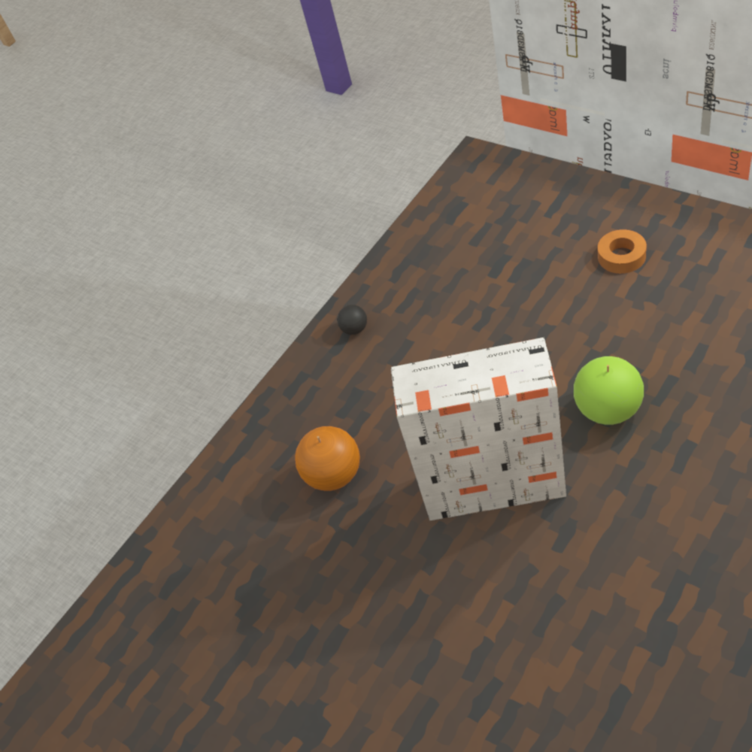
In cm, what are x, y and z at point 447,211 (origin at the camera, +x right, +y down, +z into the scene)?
(10.3, -23.8, 136.6)

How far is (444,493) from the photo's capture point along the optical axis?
101.8cm

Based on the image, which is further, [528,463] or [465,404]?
[528,463]

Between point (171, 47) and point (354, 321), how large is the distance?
7.350 ft

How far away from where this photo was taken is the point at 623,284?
3.986 feet

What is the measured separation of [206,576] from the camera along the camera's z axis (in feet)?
3.53

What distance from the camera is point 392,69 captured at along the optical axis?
2.79m

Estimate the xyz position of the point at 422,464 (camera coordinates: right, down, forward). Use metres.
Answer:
(0.048, 0.091, 0.970)

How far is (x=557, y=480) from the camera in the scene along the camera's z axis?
1016mm

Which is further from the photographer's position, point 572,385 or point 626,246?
point 626,246

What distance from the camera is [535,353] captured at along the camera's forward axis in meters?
0.92

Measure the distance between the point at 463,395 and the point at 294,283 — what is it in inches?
57.67

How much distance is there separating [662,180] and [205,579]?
3.037 feet

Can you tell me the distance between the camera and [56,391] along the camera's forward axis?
2255mm

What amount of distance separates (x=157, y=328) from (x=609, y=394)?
1.51m

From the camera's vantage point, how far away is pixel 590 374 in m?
1.05
